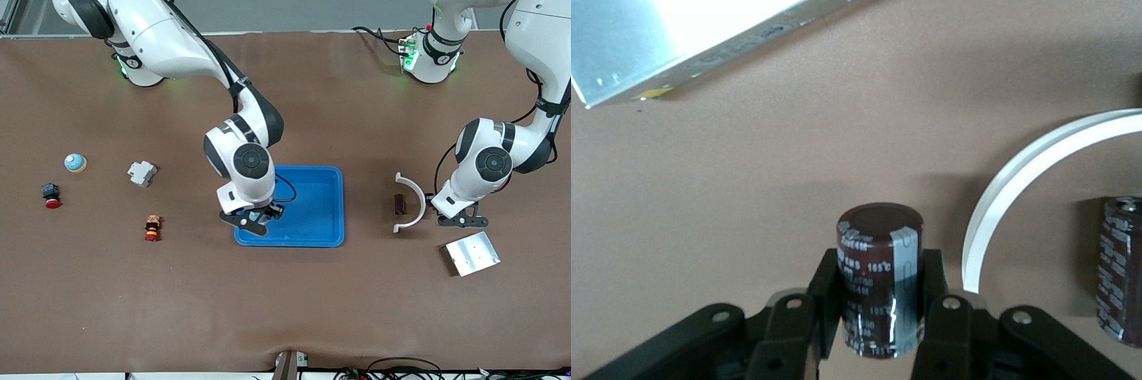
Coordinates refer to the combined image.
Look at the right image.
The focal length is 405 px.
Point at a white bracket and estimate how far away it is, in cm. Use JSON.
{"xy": [1048, 152], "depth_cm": 16.9}
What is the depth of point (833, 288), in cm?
13.5
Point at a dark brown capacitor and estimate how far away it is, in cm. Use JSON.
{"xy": [879, 281], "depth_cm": 12.6}
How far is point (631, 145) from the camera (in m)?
0.219
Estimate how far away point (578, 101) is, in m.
0.217
